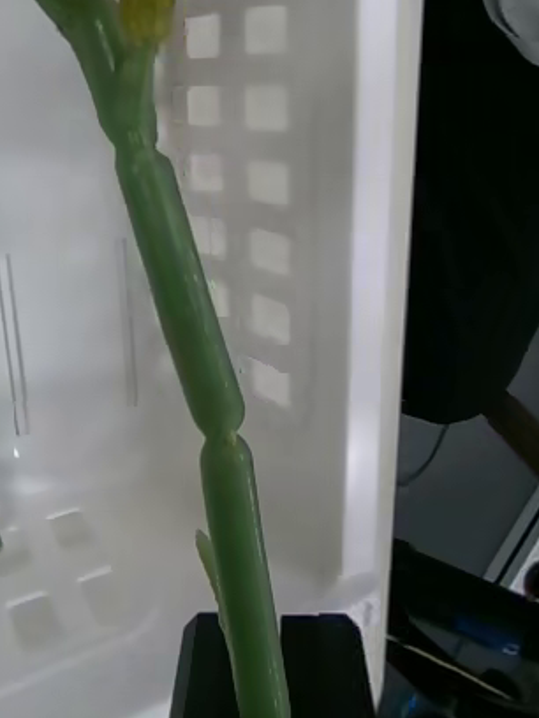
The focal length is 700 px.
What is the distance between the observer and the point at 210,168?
261 mm

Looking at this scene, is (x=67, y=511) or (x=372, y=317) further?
(x=67, y=511)

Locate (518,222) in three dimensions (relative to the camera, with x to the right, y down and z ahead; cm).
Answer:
(25.5, -14.0, 70.2)

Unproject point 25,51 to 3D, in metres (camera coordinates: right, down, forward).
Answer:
(-0.087, -0.109, 0.234)

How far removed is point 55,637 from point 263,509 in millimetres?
88

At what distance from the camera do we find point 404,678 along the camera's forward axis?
64.4cm

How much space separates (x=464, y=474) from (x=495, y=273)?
1080mm

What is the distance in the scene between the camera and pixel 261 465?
280 mm

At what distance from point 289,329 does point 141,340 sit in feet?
0.265

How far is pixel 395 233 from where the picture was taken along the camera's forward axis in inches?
8.69

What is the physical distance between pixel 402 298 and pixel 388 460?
2.37 inches

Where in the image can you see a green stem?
(180,307)

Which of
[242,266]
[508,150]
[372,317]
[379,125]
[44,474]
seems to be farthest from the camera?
[508,150]

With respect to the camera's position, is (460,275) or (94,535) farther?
(460,275)

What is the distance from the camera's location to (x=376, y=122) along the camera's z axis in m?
0.200

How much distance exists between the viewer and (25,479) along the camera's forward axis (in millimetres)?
287

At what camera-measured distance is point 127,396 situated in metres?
0.301

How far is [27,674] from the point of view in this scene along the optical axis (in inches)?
8.98
